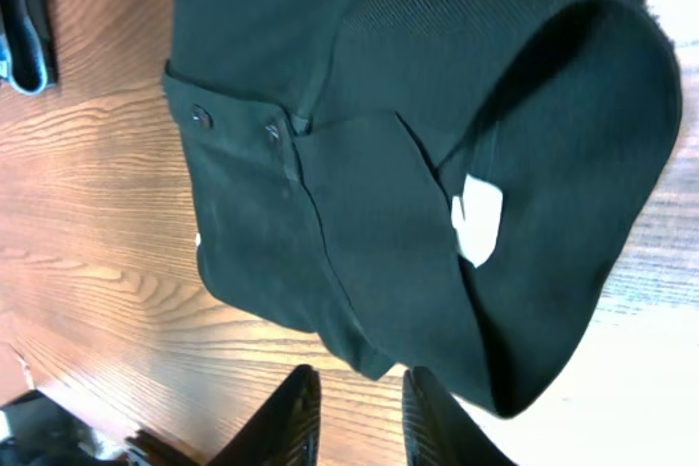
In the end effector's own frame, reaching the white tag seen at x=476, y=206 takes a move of 43 millimeters right, 12 millimeters up and 79 millimeters forward.
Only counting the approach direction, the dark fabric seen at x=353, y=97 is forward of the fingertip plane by 107 millimeters.
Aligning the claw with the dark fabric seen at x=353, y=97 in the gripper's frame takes 3 millimeters left and 48 millimeters up.
